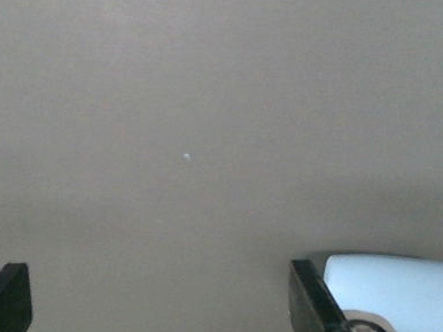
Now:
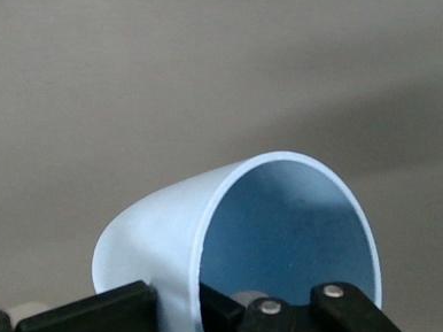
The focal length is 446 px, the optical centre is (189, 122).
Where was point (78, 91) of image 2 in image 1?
[26, 7]
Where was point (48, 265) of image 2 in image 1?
out of view
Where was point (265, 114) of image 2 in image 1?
[183, 81]
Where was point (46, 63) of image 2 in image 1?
out of view
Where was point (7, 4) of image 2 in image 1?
out of view
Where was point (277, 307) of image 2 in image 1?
on the gripper
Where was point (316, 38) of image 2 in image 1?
[249, 23]
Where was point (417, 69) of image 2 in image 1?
[334, 82]
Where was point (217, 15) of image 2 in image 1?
out of view
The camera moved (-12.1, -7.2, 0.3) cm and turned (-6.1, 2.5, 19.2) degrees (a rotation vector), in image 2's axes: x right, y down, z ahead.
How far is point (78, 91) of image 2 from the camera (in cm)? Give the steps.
Same point in image 1: (26, 7)
Lens distortion: small
With the camera's turn undone = (26, 7) rotated by (6.1, -2.5, -19.2) degrees = (-39, 20)
Shift in x = -39 - 78 = -117 px
Pixels from centre = -39 - 189 = -228 px
Depth = (focal length · move right - pixels from centre · move ahead) / shift = (446 · (-12.1) - (-228) · 0.3) / (-117) = (-5396.6 - (-68.4)) / (-117) = -5328.2 / (-117) = 45.5 cm
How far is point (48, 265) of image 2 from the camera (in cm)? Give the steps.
Same point in image 1: out of view, so can't triangulate
Depth ≈ 51.3 cm
